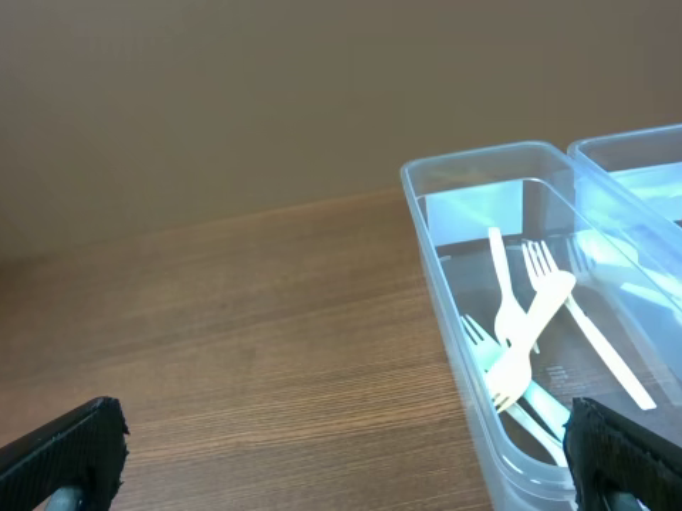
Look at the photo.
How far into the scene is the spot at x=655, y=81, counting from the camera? 55.4 centimeters
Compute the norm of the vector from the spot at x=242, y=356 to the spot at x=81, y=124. 37.8 centimeters
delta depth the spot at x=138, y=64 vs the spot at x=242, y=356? 14.6 centimeters
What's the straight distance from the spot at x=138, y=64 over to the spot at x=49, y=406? 37.2 centimeters
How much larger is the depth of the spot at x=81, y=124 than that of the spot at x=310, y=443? 26.2 centimeters
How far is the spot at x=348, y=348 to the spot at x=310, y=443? 8.7 centimeters
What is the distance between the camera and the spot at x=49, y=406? 37.2 centimeters
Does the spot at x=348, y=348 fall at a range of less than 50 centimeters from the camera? yes
